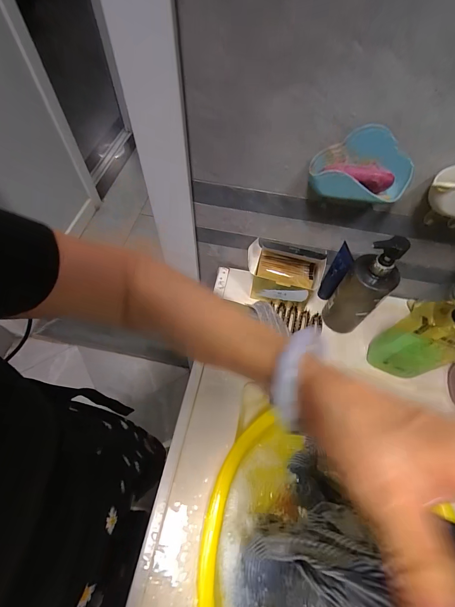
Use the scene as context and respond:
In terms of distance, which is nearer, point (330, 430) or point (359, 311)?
point (330, 430)

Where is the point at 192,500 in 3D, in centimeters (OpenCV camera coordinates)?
(-4.9, 27.6, 39.8)

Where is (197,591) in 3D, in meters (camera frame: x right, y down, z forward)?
(-0.037, 0.350, 0.345)

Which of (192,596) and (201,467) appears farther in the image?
(201,467)

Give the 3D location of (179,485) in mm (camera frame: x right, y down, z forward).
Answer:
(-69, 264, 410)

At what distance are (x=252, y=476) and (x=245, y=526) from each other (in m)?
0.065

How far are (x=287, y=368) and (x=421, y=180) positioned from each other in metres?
0.354

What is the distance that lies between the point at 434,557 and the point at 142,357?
1.273m

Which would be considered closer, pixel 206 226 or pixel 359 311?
pixel 359 311

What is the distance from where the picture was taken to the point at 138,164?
436 mm

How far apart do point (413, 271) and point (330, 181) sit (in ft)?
0.891

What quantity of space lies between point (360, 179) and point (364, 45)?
125 millimetres

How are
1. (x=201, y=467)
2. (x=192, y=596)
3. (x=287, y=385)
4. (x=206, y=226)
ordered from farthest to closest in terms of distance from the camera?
(x=206, y=226), (x=201, y=467), (x=192, y=596), (x=287, y=385)

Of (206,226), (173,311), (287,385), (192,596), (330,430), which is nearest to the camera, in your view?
(330,430)

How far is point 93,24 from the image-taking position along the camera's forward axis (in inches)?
12.66

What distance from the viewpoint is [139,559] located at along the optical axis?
35.8cm

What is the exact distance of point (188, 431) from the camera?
45.6 cm

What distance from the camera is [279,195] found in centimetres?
43.1

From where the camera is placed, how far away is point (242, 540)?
421mm

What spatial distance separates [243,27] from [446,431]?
351 millimetres

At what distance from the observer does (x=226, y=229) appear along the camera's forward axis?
1.674 feet

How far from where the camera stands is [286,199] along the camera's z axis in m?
0.435

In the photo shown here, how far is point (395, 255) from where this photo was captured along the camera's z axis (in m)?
0.369
